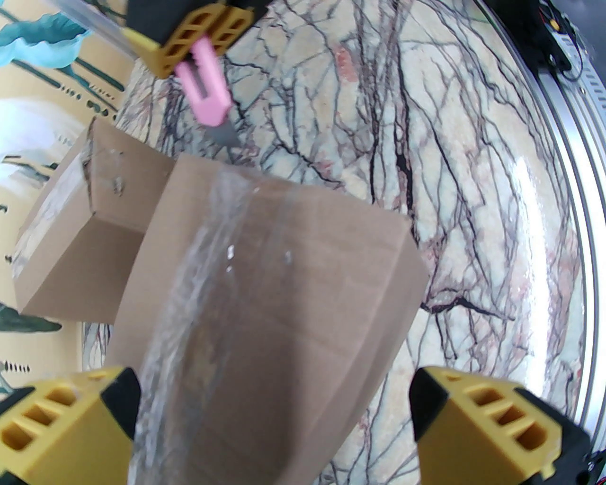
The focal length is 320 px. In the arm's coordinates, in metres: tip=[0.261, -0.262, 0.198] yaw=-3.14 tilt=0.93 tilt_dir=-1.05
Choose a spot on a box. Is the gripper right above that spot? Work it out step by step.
Box: at (265, 307)
Spot straight below the gripper: (290, 370)
Offset right in the picture ≈ -0.010 m
Offset up in the picture ≈ 0.024 m
Picture right, in the arm's axes = (cos(yaw), sin(yaw)) = (cos(-3.14), sin(-3.14)) = (-1.000, -0.002)
Picture up, in the arm's axes = (-sin(yaw), cos(yaw)) = (0.002, -1.000)
Move = offset right × picture right + offset up × picture up = -0.010 × (-1.000, -0.002) + 0.024 × (0.002, -1.000) = (0.010, -0.024) m
New position = tip + move = (0.261, -0.262) + (0.010, -0.024) = (0.271, -0.286) m
Length of the move = √(0.010² + (-0.024)²) = 0.026 m
Lined up (within 0.02 m)? 0.026 ≥ 0.02, so no
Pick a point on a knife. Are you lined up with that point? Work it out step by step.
Knife: at (205, 94)
Spot straight below the gripper: (290, 370)
Offset right in the picture ≈ -0.042 m
Offset up in the picture ≈ 0.136 m
Picture right, in the arm's axes = (cos(yaw), sin(yaw)) = (cos(-3.14), sin(-3.14)) = (-1.000, -0.002)
Picture up, in the arm's axes = (-sin(yaw), cos(yaw)) = (0.002, -1.000)
Move = offset right × picture right + offset up × picture up = -0.042 × (-1.000, -0.002) + 0.136 × (0.002, -1.000) = (0.042, -0.136) m
New position = tip + move = (0.261, -0.262) + (0.042, -0.136) = (0.303, -0.398) m
Length of the move = √(0.042² + (-0.136)²) = 0.142 m
Lined up (within 0.02 m)? 0.142 ≥ 0.02, so no
